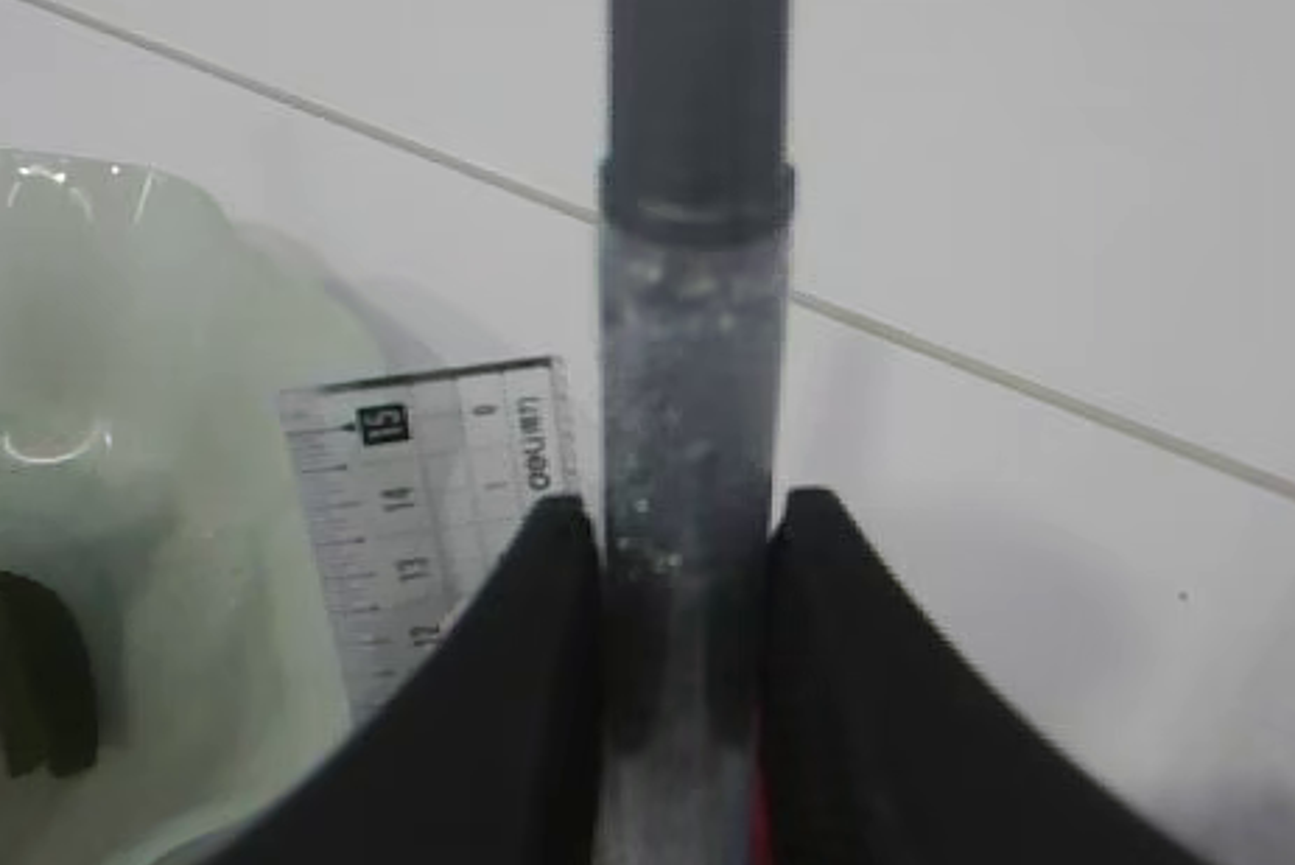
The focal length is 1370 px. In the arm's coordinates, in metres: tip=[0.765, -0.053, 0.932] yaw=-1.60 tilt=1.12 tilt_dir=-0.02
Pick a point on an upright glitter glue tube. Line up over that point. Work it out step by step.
Upright glitter glue tube: at (697, 102)
Where the gripper would land: (674, 533)
Offset right in the picture ≈ 0.003 m
Offset up in the picture ≈ 0.007 m
Picture right, in the arm's axes = (cos(yaw), sin(yaw)) = (cos(-1.60), sin(-1.60)) = (-0.029, -1.000)
Picture up, in the arm's axes = (-sin(yaw), cos(yaw)) = (1.000, -0.029)
Move = offset right × picture right + offset up × picture up = 0.003 × (-0.029, -1.000) + 0.007 × (1.000, -0.029) = (0.007, -0.003) m
New position = tip + move = (0.765, -0.053) + (0.007, -0.003) = (0.772, -0.056) m
Length of the move = √(0.007² + (-0.003)²) = 0.008 m
Already lined up (within 0.02 m)? 0.008 < 0.02, so yes
